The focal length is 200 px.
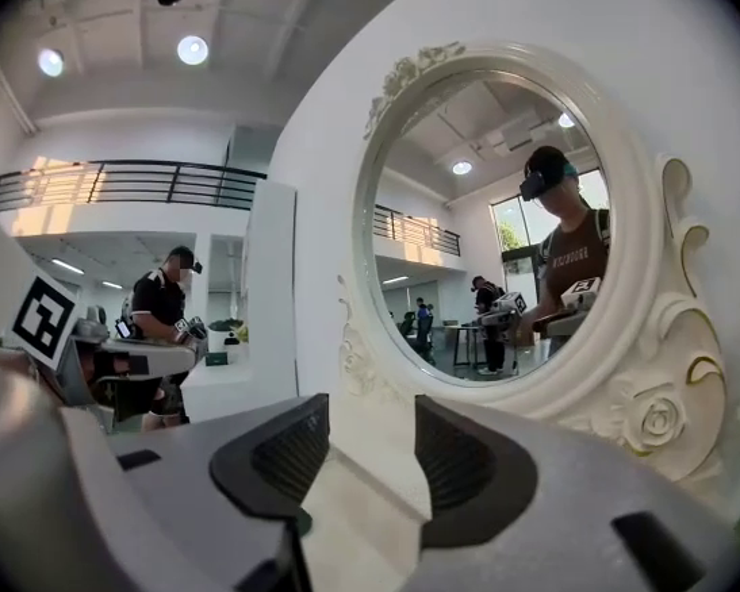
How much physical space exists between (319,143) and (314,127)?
0.296 m

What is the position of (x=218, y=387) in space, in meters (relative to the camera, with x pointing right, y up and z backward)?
(-0.739, -0.446, -0.811)

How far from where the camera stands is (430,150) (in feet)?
1.145

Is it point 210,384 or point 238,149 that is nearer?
point 210,384

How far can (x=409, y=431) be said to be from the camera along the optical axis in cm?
31.9

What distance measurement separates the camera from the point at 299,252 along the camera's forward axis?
1054mm

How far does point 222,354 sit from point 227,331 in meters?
0.909

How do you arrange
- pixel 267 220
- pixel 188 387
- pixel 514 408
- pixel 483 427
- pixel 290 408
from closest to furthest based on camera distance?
pixel 483 427, pixel 290 408, pixel 514 408, pixel 188 387, pixel 267 220

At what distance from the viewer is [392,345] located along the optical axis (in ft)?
1.256

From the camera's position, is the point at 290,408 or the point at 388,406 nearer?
the point at 290,408

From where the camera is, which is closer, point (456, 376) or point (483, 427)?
point (483, 427)

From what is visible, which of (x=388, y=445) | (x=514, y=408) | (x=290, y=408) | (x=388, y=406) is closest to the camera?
(x=290, y=408)

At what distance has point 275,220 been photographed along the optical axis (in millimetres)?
1092

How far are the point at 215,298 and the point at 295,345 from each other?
3.696 m

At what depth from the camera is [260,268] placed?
3.334ft

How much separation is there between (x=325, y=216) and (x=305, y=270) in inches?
11.75

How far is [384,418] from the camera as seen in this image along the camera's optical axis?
37.3 centimetres

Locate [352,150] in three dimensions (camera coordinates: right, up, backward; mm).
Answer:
(-61, 505, -617)

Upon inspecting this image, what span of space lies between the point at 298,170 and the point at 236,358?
1.508 m

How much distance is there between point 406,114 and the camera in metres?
0.369

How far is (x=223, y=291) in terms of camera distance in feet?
12.080

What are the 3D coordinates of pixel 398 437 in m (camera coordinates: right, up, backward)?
(0.048, -0.242, -0.305)

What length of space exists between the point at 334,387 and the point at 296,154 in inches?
63.68
